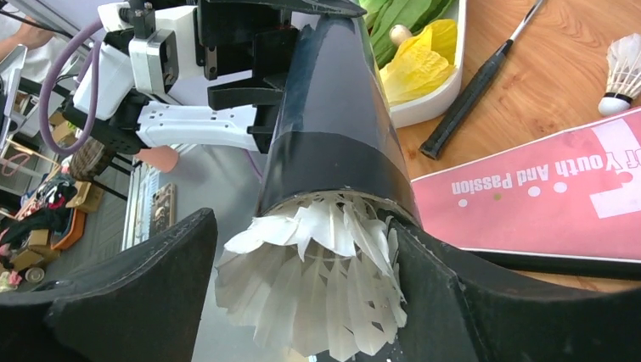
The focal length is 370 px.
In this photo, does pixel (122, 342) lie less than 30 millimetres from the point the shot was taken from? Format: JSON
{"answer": false}

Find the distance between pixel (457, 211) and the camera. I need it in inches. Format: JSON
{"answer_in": 17.9}

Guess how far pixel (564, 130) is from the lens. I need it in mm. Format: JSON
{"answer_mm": 418}

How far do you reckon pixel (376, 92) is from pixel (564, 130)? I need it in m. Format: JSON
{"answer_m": 0.330}

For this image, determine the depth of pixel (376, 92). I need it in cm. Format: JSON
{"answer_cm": 19.4}

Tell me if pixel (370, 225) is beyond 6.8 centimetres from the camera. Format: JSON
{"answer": true}

